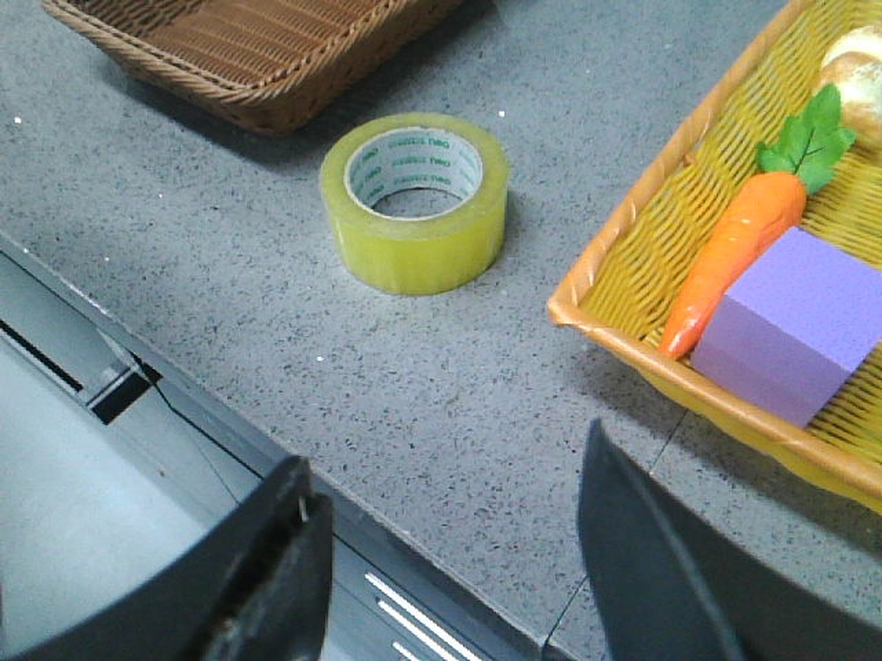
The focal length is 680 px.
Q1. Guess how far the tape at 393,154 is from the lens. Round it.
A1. 44cm

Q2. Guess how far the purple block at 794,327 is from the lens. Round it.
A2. 29cm

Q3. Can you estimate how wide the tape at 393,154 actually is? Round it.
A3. 10cm

